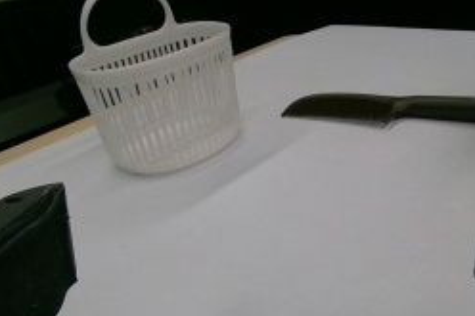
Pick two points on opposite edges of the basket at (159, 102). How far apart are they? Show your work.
Real size ~ 12.5 cm
Edges: (77, 84), (233, 65)
Size in the image = sqrt((233 - 77)**2 + (84 - 65)**2) = 157 px
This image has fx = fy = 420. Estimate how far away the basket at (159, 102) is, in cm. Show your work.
Depth = focal length * real size / size in the image = 420 * 12.5 / 157 = 33.4 cm
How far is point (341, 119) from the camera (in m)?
0.394
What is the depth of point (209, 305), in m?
0.225
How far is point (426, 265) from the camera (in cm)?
22.6
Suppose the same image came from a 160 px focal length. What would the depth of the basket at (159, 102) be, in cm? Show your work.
Depth = focal length * real size / size in the image = 160 * 12.5 / 157 = 12.7 cm
